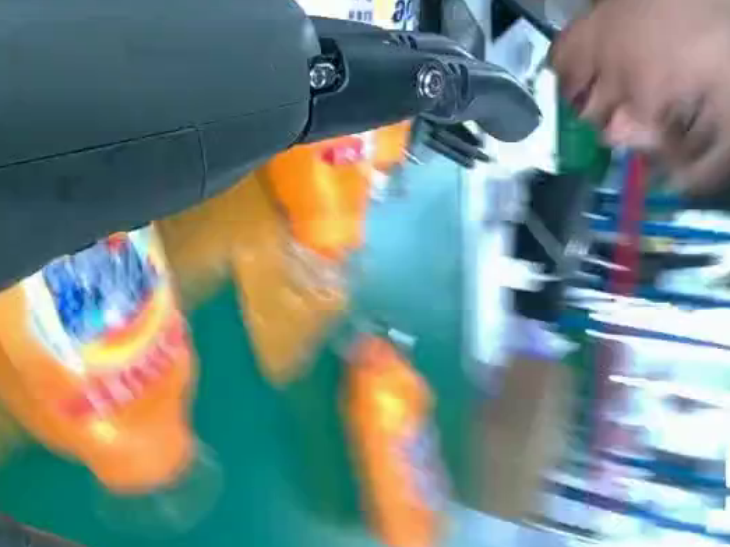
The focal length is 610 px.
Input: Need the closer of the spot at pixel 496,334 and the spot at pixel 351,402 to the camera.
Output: The spot at pixel 351,402.
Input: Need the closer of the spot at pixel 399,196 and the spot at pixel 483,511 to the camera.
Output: The spot at pixel 399,196.
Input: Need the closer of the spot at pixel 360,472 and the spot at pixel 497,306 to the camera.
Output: The spot at pixel 360,472.
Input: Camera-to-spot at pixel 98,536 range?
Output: About 33.7 centimeters.
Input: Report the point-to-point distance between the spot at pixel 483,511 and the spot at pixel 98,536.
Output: About 75.6 centimeters.
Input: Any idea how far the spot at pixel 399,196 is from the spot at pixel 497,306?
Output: About 36.8 centimeters.
